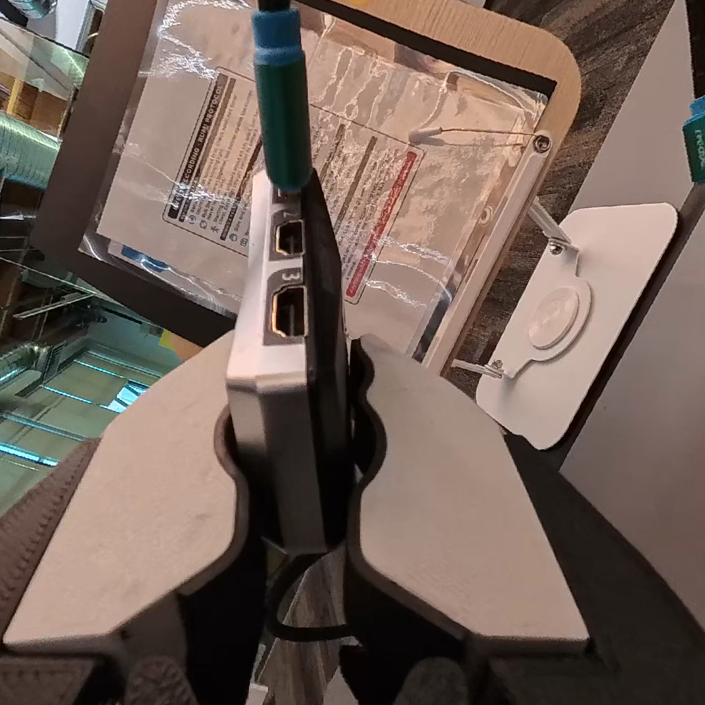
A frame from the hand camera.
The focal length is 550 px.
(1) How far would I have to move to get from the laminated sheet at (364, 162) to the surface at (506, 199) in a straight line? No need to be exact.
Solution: Looks like 110 mm.
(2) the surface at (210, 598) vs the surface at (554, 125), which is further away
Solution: The surface at (554, 125) is further.
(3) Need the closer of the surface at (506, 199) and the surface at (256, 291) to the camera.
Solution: The surface at (256, 291), by the look of it.
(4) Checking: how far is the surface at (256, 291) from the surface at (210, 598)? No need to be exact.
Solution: Around 50 mm, point to point.
